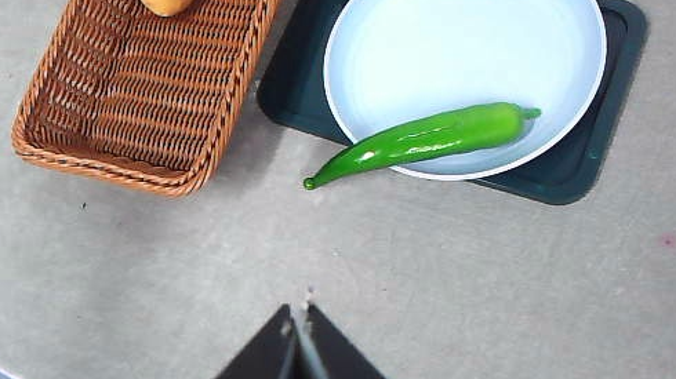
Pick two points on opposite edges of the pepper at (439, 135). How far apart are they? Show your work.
Real size ≈ 15.3 cm
Edge pixels: (326, 162), (540, 113)
Apparent size = √((540 - 326)² + (162 - 113)²) = 220 px
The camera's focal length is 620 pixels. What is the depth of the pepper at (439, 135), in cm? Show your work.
Depth = focal length · real size / apparent size = 620 · 15.3 / 220 = 43.1 cm
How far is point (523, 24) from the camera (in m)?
0.47
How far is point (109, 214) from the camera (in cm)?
53.7
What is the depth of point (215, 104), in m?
0.52
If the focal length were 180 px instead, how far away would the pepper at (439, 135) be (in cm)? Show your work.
Depth = focal length · real size / apparent size = 180 · 15.3 / 220 = 12.5 cm
